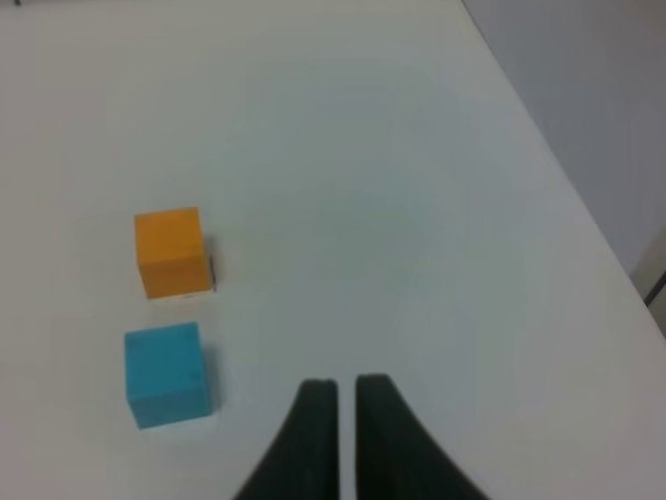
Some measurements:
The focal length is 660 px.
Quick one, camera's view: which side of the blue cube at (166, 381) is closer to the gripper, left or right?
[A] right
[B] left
A
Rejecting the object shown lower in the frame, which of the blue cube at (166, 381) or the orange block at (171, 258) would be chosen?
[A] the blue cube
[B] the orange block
B
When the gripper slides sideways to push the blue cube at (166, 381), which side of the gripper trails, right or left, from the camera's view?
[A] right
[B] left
A
